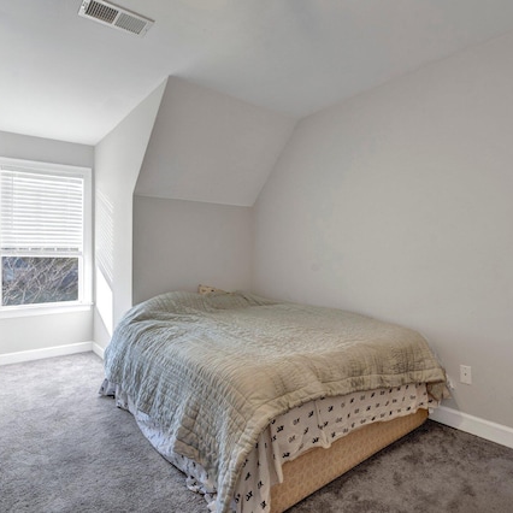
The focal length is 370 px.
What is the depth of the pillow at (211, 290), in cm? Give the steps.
Edges: (197, 288), (228, 293)
Actual span ≈ 30.0 cm
Span in the image = √((228 - 197)² + (293 - 288)²) = 31 px
Depth = focal length × actual span / span in the image = 370 × 30.0 / 31 = 358.1 cm
